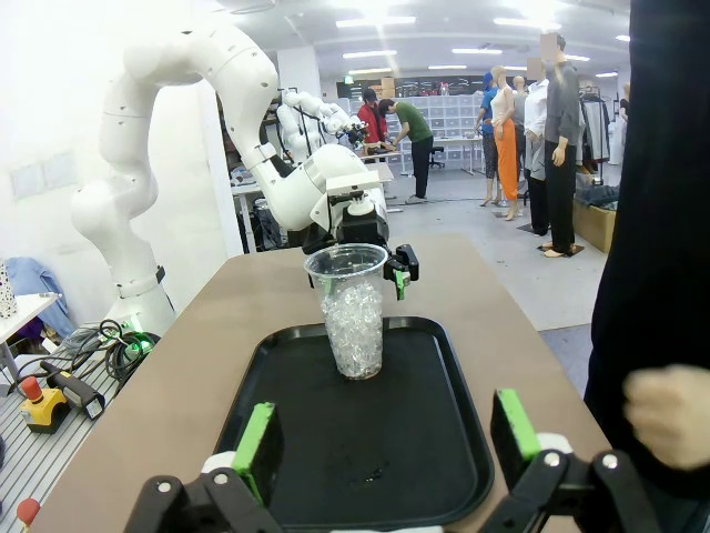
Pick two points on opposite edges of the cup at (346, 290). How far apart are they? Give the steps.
True size ≈ 15.2 cm
Endpoints: (346, 243), (346, 376)
Apparent size = 376 - 243 = 133 px
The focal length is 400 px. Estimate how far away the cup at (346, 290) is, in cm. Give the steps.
Distance from the camera = focal length × true size / apparent size = 400 × 15.2 / 133 = 45.7 cm
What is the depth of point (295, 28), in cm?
460.9
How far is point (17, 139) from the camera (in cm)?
169.9
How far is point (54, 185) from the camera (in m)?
1.84
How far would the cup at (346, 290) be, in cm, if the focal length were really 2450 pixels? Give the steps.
Distance from the camera = focal length × true size / apparent size = 2450 × 15.2 / 133 = 280.0 cm
